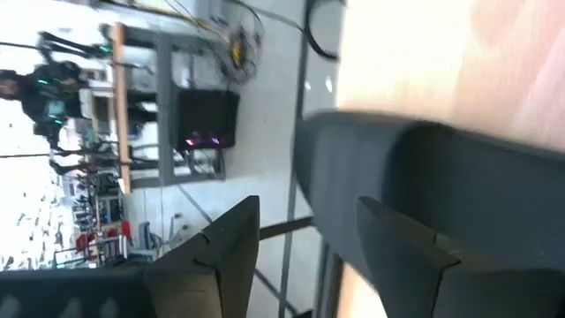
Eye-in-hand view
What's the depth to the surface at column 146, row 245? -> 3.70 metres
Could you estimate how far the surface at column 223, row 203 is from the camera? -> 2.84 metres
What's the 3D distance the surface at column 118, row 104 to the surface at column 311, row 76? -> 1.39 metres
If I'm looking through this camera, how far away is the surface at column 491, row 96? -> 0.14 metres
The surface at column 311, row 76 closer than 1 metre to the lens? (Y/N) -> N
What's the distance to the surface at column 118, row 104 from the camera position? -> 2.02 metres
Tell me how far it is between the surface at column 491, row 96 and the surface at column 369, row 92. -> 0.08 metres
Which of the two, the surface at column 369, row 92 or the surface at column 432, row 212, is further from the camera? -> The surface at column 369, row 92
